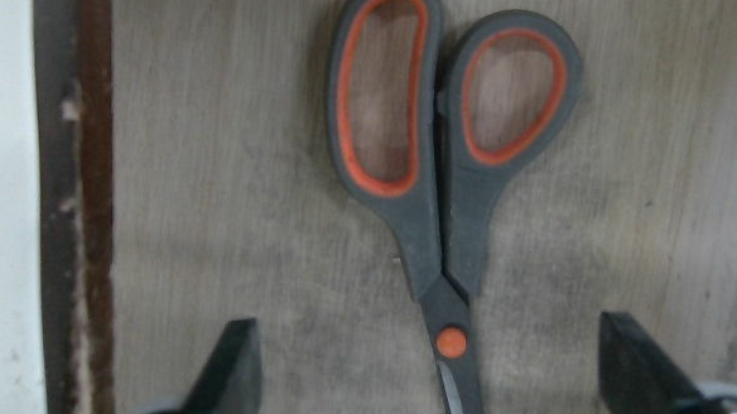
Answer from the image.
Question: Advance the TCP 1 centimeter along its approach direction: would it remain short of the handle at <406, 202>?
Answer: Yes

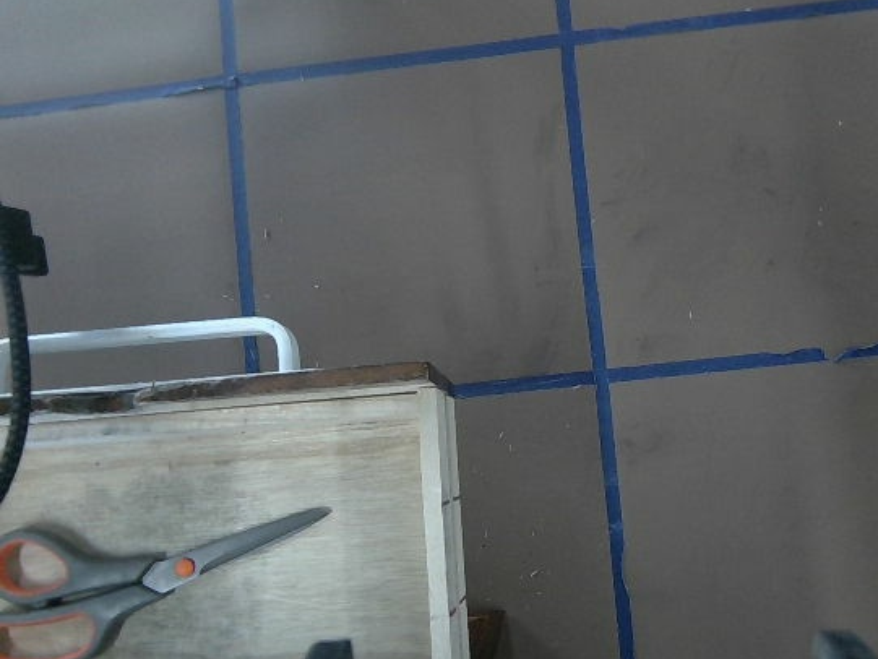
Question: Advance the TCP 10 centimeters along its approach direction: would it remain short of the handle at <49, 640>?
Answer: Yes

